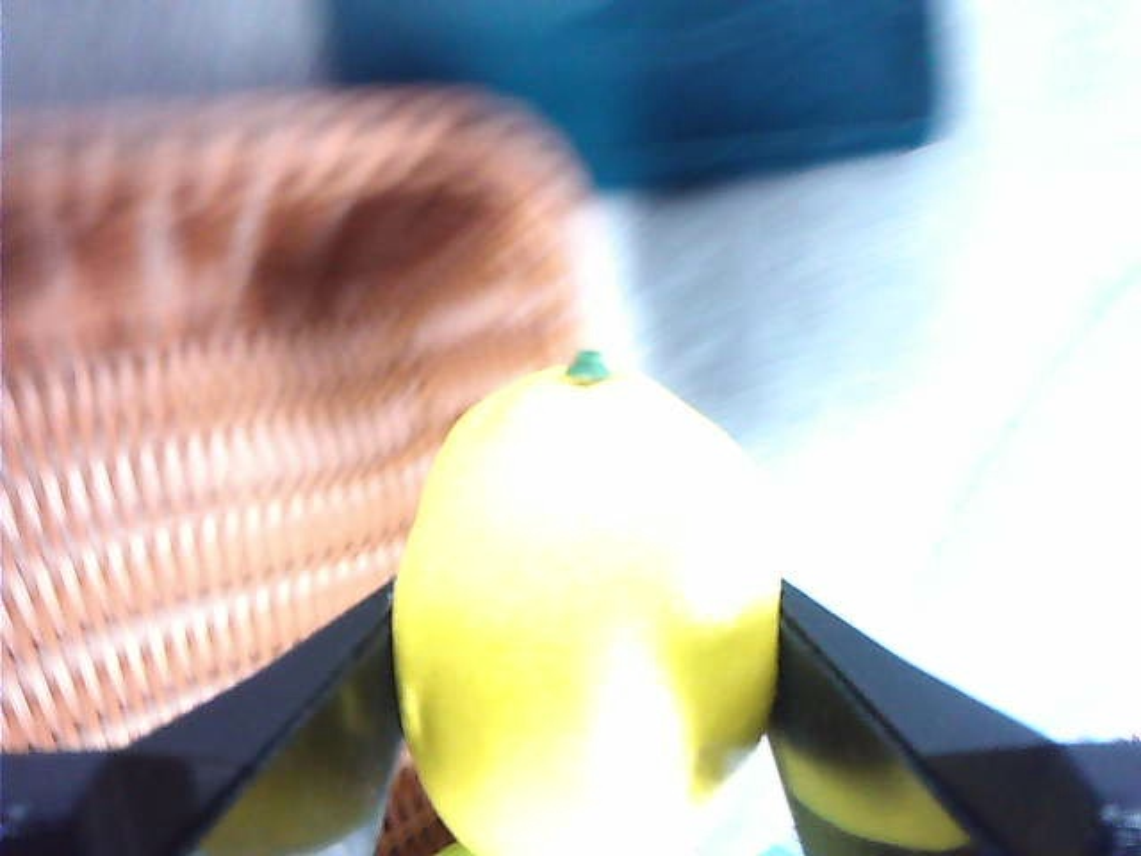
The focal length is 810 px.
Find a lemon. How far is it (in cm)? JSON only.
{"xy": [589, 601], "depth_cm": 8.9}
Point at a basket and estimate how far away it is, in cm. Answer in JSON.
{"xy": [262, 289], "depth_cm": 21.4}
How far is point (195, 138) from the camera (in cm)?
15.2
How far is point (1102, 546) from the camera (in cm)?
47.8
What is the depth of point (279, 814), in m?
0.087
